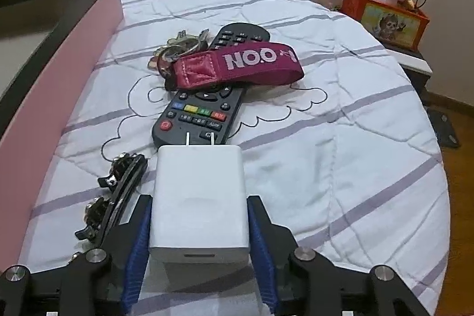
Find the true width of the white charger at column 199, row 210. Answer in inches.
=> Edge to edge, the white charger at column 199, row 210 spans 1.5 inches.
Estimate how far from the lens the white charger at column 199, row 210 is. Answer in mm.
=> Seen from the camera, the white charger at column 199, row 210 lies at a depth of 106 millimetres.
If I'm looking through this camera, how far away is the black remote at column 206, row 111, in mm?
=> In camera coordinates, the black remote at column 206, row 111 has a depth of 171 millimetres.
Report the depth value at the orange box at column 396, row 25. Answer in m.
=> The orange box at column 396, row 25 appears at a camera distance of 0.773 metres.
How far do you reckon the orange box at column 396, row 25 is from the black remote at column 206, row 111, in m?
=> Straight-line distance, the orange box at column 396, row 25 to the black remote at column 206, row 111: 1.021 metres.
